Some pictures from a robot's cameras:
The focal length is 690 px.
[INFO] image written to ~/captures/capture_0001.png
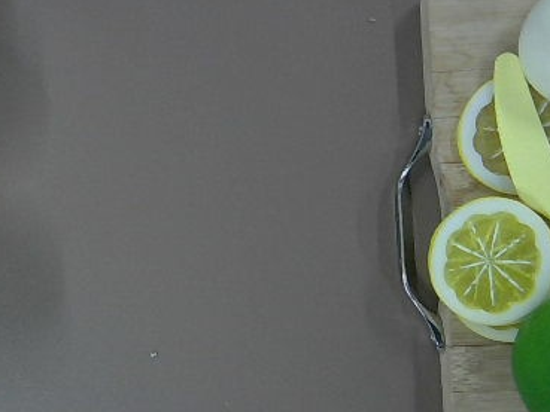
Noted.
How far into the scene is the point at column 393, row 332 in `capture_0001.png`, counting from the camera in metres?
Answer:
Around 0.366 m.
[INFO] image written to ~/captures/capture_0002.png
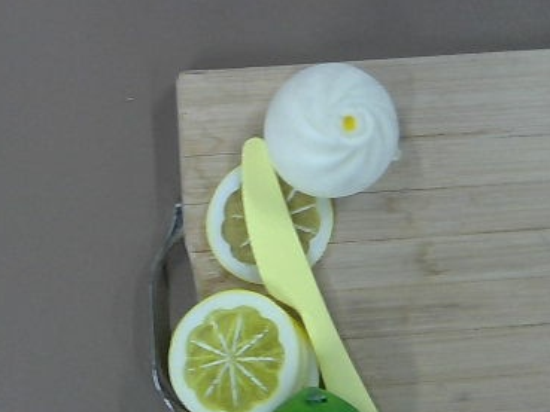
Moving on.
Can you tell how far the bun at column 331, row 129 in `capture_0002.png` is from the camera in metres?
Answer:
Around 0.292 m.
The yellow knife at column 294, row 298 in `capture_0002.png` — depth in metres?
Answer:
Around 0.320 m.
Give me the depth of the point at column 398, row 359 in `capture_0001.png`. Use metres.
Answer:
Around 0.367 m.
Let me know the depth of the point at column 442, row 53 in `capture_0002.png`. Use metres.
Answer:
Around 0.356 m.
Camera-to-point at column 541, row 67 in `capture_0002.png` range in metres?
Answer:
Around 0.351 m.
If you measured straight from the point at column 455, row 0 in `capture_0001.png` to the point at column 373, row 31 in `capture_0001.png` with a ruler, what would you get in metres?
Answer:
Around 0.041 m.
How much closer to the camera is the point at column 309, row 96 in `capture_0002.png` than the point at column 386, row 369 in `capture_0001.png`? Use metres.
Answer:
0.071 m.
